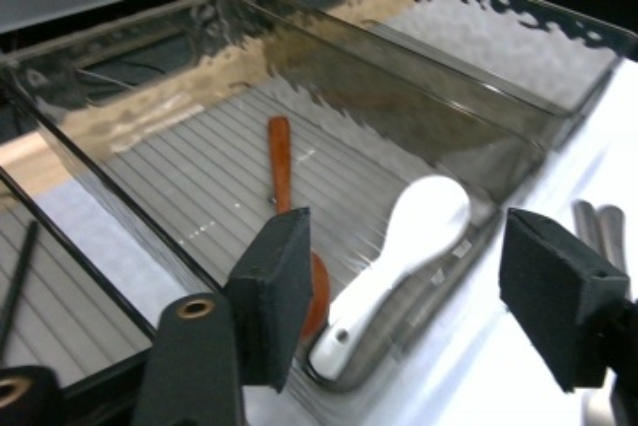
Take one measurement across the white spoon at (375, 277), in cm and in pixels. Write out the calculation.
True size ≈ 13.1 cm
Endpoints: (310, 353), (458, 183)
Size in the image = √((458 - 310)² + (353 - 183)²) = 225 px
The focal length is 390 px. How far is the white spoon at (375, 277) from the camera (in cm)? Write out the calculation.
Distance from the camera = focal length × true size / size in the image = 390 × 13.1 / 225 = 22.7 cm
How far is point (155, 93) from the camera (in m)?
0.283
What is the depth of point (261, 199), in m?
0.257
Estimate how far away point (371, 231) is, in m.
0.244
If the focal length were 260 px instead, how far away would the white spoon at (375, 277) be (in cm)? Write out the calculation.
Distance from the camera = focal length × true size / size in the image = 260 × 13.1 / 225 = 15.1 cm
